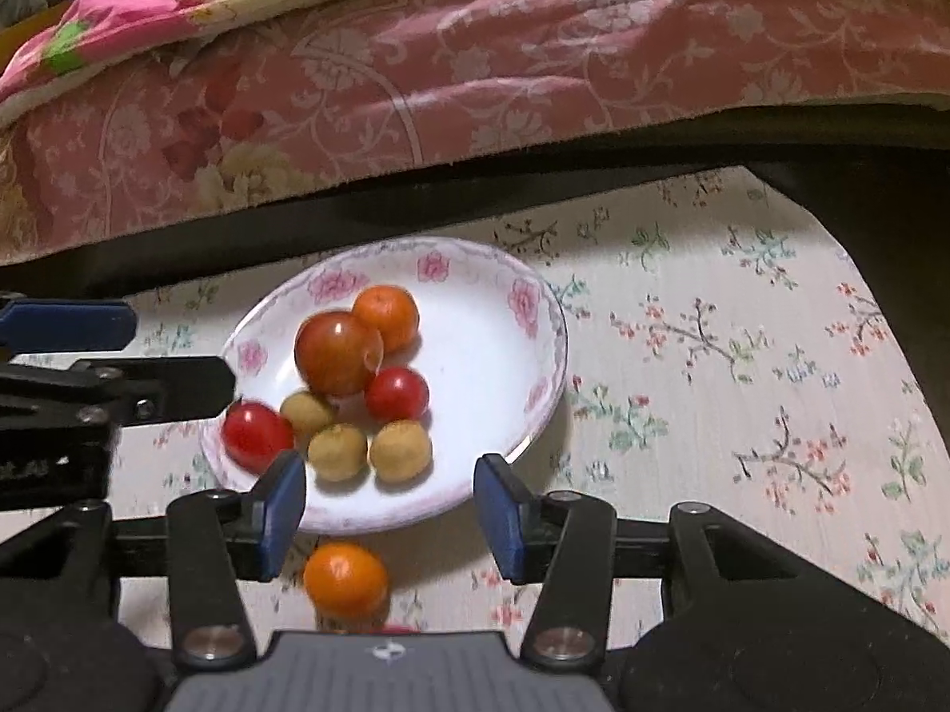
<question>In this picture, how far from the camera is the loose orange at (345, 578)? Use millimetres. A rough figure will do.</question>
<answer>approximately 206 millimetres</answer>
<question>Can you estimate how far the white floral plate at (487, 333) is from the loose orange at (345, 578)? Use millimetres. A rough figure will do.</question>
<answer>approximately 145 millimetres</answer>
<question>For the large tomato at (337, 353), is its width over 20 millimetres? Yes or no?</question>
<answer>yes</answer>
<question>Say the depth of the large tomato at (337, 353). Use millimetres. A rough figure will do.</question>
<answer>approximately 266 millimetres</answer>
